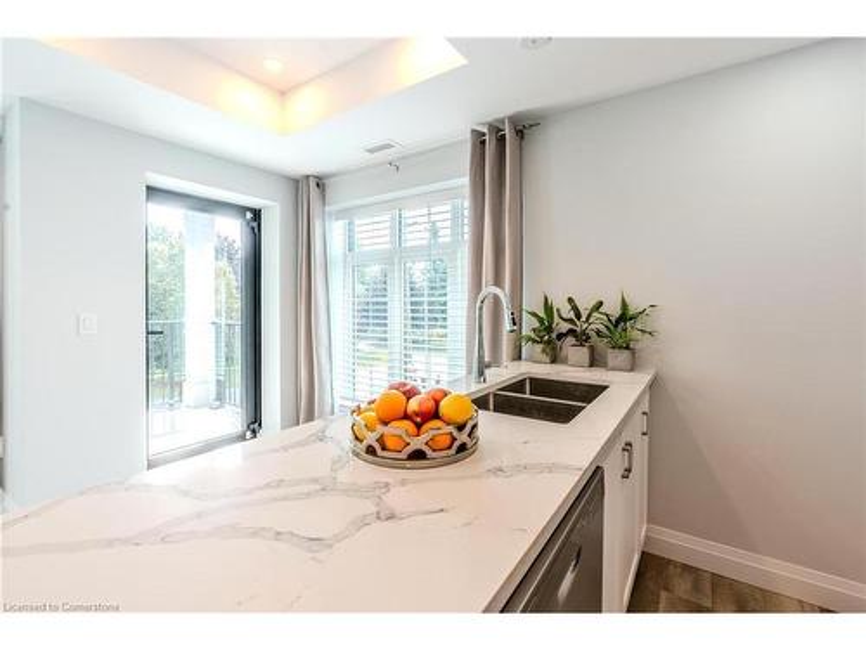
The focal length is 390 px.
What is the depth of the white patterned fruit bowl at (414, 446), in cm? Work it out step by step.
Edges: (350, 443), (479, 438)
Real span ~ 28.0 cm
Apparent span = sqrt((479 - 350)**2 + (443 - 438)**2) = 129 px
Depth = focal length * real span / apparent span = 390 * 28.0 / 129 = 84.7 cm
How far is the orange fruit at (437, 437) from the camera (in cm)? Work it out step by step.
Edges: (428, 421), (446, 450)
Real span ~ 7.5 cm
Apparent span = sqrt((446 - 428)**2 + (450 - 421)**2) = 34 px
Depth = focal length * real span / apparent span = 390 * 7.5 / 34 = 86.0 cm
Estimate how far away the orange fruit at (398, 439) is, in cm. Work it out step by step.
Edges: (380, 435), (417, 435)
Real span ~ 8.1 cm
Apparent span = 417 - 380 = 37 px
Depth = focal length * real span / apparent span = 390 * 8.1 / 37 = 85.4 cm
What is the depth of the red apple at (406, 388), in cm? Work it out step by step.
Edges: (393, 382), (418, 394)
Real span ~ 7.2 cm
Apparent span = sqrt((418 - 393)**2 + (394 - 382)**2) = 28 px
Depth = focal length * real span / apparent span = 390 * 7.2 / 28 = 100.3 cm
